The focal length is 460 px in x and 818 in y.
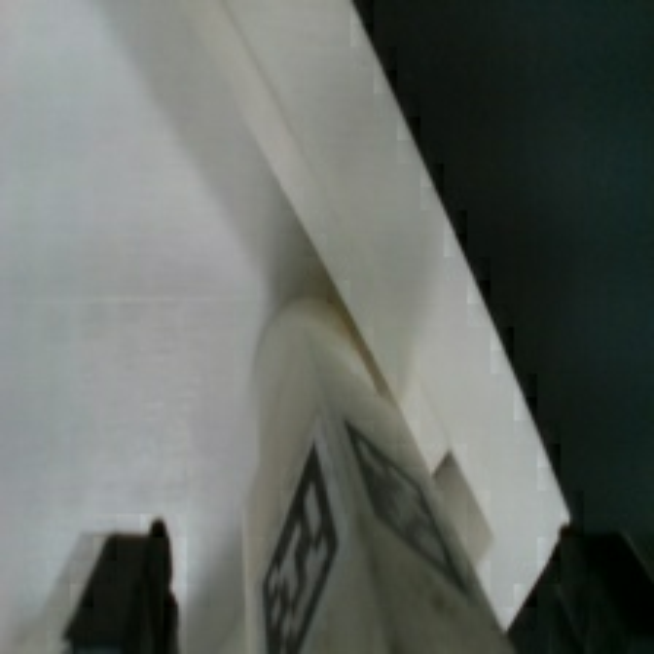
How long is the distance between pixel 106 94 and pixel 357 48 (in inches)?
2.58

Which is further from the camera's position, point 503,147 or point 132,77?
point 503,147

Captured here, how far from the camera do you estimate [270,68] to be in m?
0.10

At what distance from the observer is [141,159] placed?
4.87 inches

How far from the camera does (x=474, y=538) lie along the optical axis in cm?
14.2

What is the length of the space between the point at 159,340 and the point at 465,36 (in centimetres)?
10.4

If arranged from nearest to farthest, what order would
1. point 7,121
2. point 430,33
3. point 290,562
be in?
point 290,562, point 7,121, point 430,33

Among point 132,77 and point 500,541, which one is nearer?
point 132,77

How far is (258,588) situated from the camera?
95 millimetres

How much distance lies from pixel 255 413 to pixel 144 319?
0.04 meters

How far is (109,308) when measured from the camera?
0.13m

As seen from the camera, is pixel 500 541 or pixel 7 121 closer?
pixel 7 121

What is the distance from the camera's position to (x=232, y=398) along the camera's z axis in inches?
5.57

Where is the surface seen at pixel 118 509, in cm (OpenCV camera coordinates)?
(-6.4, 3.2, 14.0)

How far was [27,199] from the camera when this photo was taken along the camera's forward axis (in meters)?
0.12

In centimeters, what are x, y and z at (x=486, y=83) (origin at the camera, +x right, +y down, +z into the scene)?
(4.8, -4.2, 14.4)

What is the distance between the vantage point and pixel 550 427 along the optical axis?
173 mm

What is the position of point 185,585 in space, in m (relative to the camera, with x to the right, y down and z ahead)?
(-0.047, 0.048, 0.149)

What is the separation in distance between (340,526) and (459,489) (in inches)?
3.24

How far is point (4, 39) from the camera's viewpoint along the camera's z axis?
111 mm

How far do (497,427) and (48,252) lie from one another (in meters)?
0.13

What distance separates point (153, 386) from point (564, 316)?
14.0 centimetres

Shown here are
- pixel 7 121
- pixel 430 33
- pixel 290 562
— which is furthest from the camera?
pixel 430 33
